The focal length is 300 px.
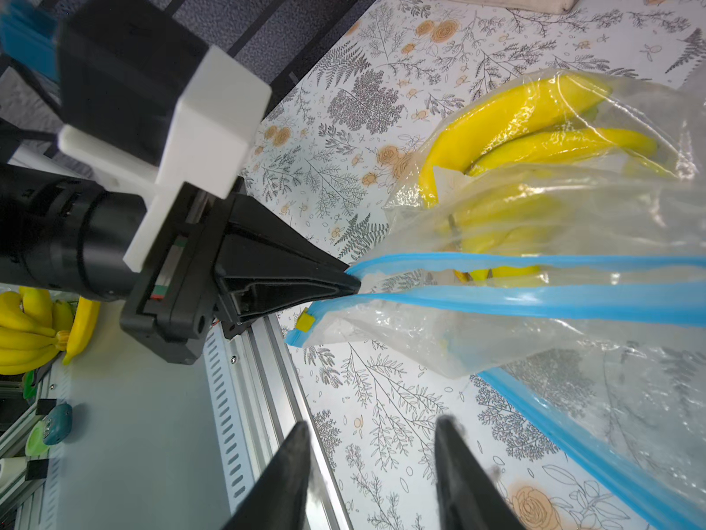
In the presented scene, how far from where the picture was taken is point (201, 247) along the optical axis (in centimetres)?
14.3

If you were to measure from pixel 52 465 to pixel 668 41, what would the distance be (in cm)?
99.5

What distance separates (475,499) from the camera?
0.058 meters

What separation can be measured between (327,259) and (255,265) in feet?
0.134

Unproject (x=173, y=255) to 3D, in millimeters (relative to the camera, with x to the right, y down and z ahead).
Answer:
(-82, -4, 141)

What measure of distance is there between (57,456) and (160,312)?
0.646 meters

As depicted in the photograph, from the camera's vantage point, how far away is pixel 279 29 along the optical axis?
0.559 metres

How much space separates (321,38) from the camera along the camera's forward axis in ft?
1.959

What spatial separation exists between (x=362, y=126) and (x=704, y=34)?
14.42 inches

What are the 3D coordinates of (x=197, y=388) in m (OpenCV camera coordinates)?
(-0.213, 0.159, 0.419)

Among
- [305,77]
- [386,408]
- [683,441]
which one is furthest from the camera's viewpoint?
[305,77]

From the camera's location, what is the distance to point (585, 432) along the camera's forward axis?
0.676ft

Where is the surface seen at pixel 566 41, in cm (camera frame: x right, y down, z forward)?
(24.7, -24.1, 33.1)

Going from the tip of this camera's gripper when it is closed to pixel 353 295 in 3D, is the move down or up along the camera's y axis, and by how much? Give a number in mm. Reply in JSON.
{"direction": "up", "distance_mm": 33}

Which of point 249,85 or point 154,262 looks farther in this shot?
point 154,262

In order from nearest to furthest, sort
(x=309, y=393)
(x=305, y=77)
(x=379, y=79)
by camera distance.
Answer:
1. (x=309, y=393)
2. (x=379, y=79)
3. (x=305, y=77)

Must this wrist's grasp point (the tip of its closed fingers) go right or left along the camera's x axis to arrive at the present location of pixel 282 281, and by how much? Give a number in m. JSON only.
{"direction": "left", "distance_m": 0.043}

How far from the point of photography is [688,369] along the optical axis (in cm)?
19.1

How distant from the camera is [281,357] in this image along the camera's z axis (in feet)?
1.209

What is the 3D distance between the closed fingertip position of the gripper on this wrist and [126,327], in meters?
0.107

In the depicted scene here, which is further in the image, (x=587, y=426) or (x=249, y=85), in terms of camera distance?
(x=587, y=426)

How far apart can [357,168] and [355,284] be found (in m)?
0.278

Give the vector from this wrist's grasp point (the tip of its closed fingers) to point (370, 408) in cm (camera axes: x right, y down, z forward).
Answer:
(1.2, 8.0, 19.6)

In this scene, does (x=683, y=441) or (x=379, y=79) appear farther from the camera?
(x=379, y=79)

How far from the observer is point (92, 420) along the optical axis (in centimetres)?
51.4

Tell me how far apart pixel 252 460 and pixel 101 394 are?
14.55 inches

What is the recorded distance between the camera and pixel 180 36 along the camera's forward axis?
0.091 metres
